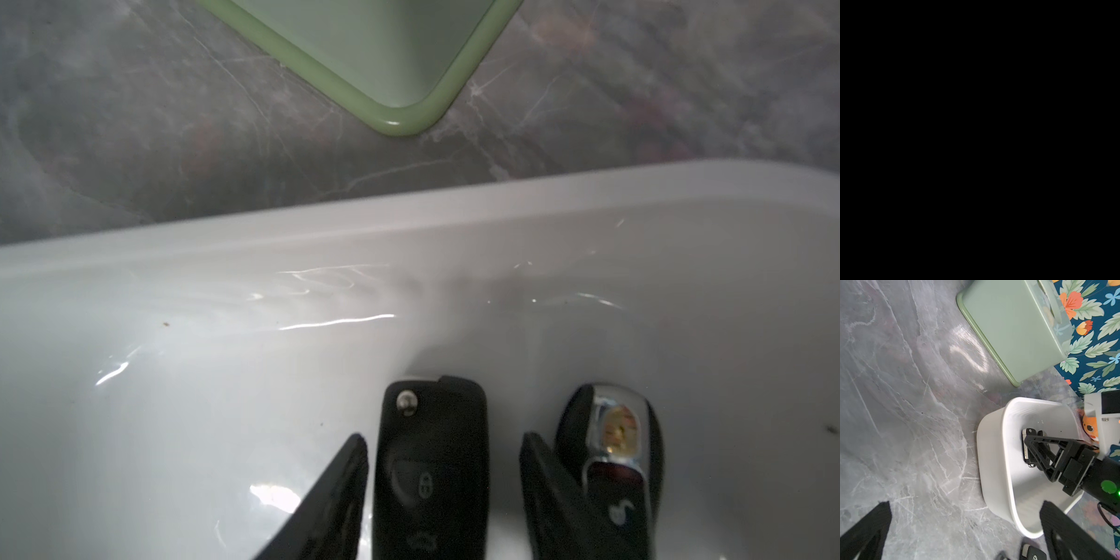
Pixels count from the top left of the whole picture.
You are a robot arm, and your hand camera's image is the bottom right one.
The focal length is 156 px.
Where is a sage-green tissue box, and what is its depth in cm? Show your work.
Pixel: (1014, 329)
Edges: (981, 341), (1059, 297)
Size in pixels = √((1059 - 981)² + (341 - 297)²) = 90 px
Real size ≈ 15.5 cm
Depth = focal length × real size / size in pixels = 156 × 15.5 / 90 = 26.9 cm
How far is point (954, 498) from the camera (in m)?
0.20
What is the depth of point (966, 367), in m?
0.25
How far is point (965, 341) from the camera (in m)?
0.26
